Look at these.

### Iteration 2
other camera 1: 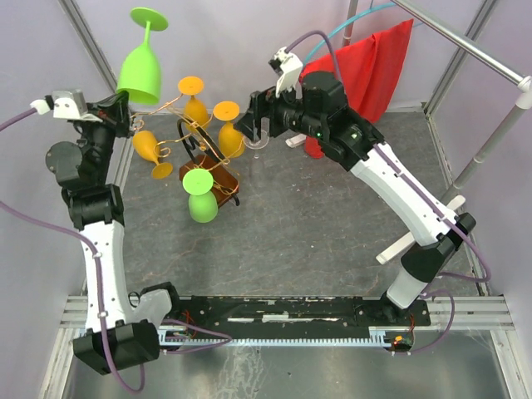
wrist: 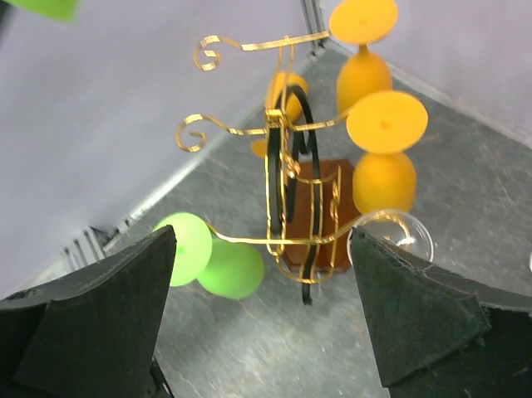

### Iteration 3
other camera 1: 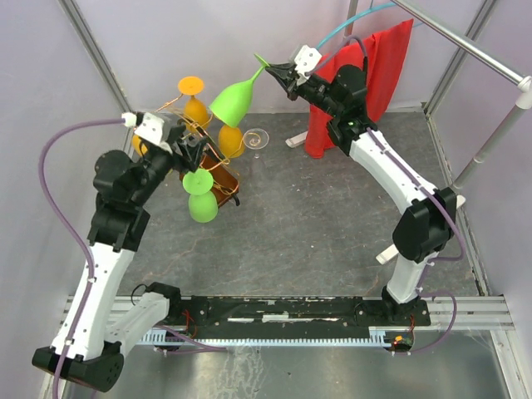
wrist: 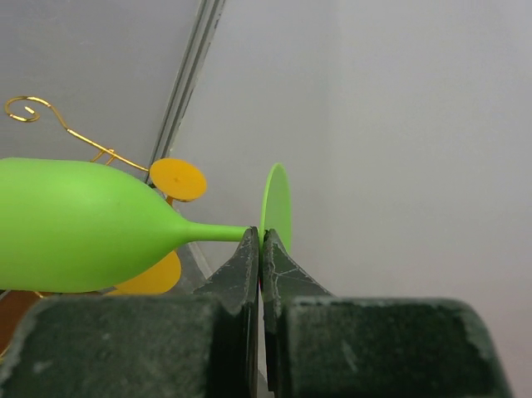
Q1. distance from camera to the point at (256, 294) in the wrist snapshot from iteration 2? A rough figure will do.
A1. It's roughly 561 mm from the lens.

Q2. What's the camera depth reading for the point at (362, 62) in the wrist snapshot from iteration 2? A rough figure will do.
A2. 424 mm or so.

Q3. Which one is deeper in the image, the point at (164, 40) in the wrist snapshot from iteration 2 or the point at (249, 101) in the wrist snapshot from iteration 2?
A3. Looks like the point at (249, 101) in the wrist snapshot from iteration 2.

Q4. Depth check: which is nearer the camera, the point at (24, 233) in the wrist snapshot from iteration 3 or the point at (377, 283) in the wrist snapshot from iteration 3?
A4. The point at (24, 233) in the wrist snapshot from iteration 3 is nearer.

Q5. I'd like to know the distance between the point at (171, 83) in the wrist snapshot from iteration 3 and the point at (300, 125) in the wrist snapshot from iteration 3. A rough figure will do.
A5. Approximately 378 mm.

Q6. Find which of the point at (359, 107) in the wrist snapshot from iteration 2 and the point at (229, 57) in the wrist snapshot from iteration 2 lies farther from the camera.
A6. The point at (229, 57) in the wrist snapshot from iteration 2.

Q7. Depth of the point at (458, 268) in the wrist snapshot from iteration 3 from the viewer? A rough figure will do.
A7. It's about 349 mm away.

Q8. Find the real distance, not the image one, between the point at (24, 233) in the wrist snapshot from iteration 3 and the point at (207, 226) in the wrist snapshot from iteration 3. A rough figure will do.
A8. Just about 89 mm.

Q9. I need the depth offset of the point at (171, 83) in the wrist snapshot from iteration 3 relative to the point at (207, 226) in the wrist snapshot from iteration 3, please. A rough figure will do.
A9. By about 550 mm.

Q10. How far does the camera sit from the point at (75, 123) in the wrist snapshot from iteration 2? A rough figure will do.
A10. Estimated at 602 mm.

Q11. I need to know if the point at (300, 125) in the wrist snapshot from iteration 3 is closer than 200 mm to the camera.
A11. no

